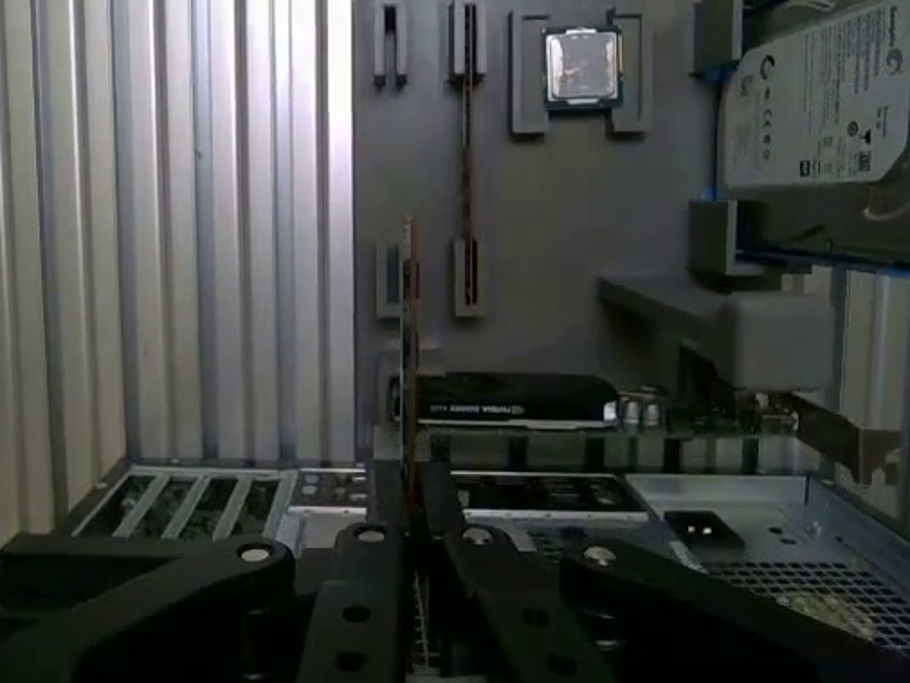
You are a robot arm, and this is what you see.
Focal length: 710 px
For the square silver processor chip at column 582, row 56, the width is 34 millimeters.
